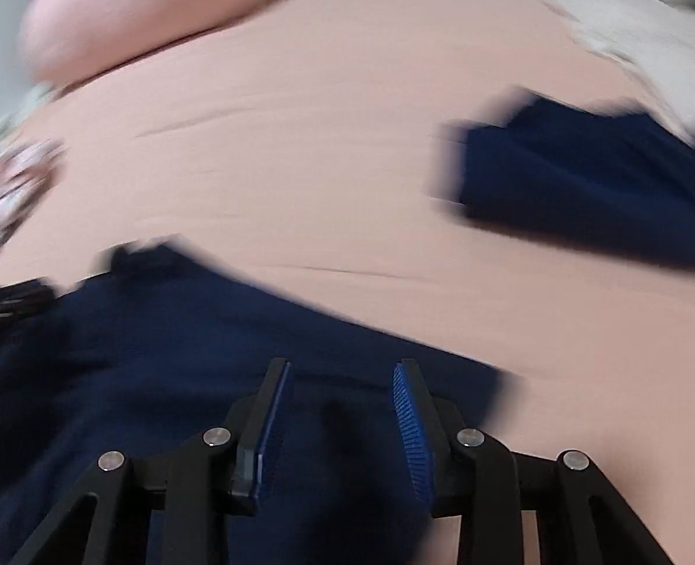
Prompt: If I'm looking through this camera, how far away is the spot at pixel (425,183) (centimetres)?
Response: 23 cm from the camera.

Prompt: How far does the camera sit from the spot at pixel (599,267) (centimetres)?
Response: Somewhere near 17 cm.

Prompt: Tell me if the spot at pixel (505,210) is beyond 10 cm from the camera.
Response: Yes

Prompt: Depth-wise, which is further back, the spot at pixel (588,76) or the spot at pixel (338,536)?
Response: My answer is the spot at pixel (588,76).

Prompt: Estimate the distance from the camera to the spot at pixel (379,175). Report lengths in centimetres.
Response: Close to 24 cm.

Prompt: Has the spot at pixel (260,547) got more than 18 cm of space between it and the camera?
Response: No

